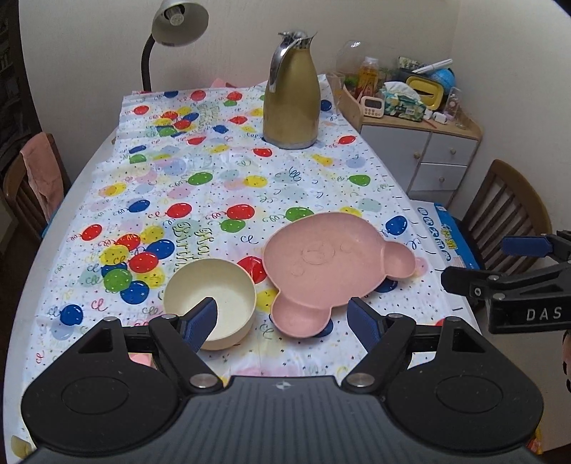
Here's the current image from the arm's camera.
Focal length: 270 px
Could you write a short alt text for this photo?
A black robot gripper faces a table set with pink and cream dishes and a gold jug.

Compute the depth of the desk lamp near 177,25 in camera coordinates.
457 mm

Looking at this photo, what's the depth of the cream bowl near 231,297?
339 mm

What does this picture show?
It shows a table with a bright patterned cloth, a cream bowl, pink dishes and a gold jug, with a black gripper in the foreground and chairs and a cluttered cabinet behind.

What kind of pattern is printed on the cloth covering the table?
Colourful balloons on white

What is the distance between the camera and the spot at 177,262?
387 mm

